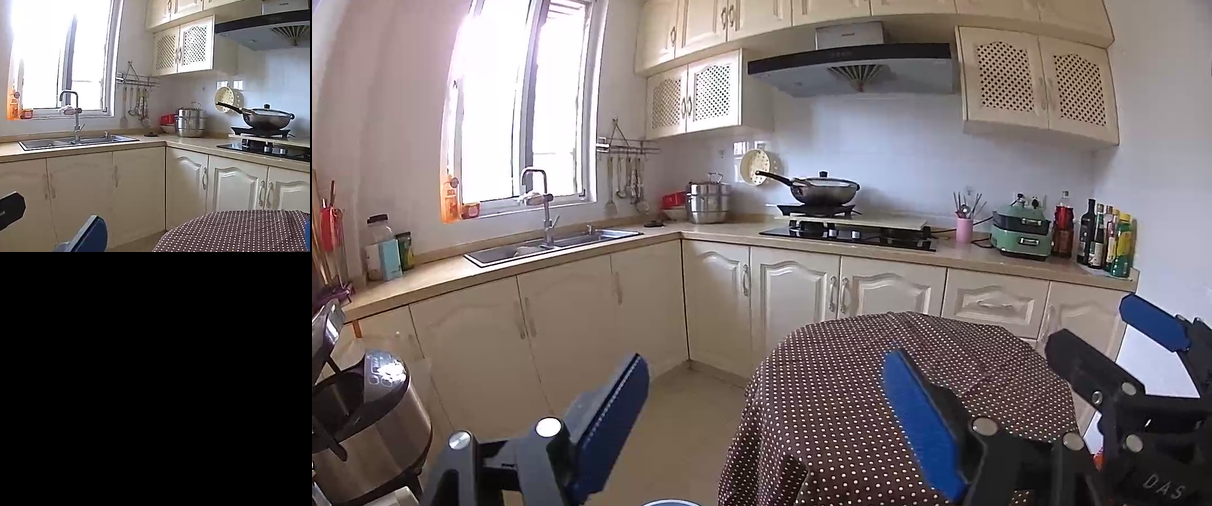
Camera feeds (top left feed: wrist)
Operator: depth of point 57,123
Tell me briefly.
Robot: Point 57,123 appears at a camera distance of 1.82 m.
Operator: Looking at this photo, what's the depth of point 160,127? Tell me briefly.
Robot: From the lens, point 160,127 is about 2.41 m away.
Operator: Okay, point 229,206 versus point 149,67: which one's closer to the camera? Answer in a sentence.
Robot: Of point 229,206 and point 149,67, the one in front from the camera's view is point 229,206.
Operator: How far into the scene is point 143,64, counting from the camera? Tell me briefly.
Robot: Along the camera's viewing axis, point 143,64 is 2.27 m out.
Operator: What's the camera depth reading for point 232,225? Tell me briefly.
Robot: The range from the camera to point 232,225 is 0.61 m.
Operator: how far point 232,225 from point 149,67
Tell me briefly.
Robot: distance from point 232,225 to point 149,67 is roughly 1.92 m
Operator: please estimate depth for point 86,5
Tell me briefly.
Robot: Judging by eye, point 86,5 is 2.05 m from the camera.
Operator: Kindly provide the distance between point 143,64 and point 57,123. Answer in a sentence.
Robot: The actual distance between point 143,64 and point 57,123 is close to 0.96 m.
